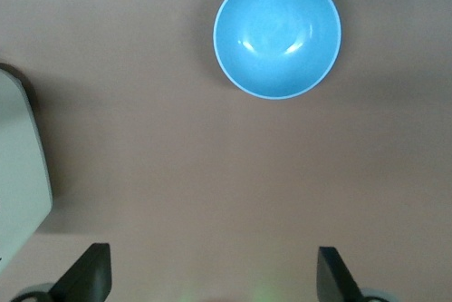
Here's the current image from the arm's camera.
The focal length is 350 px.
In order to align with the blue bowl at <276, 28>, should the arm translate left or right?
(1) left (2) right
(2)
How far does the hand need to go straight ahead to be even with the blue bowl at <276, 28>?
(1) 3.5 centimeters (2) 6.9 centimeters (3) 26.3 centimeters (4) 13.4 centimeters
(3)
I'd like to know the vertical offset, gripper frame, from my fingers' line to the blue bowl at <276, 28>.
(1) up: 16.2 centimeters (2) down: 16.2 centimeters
(1)
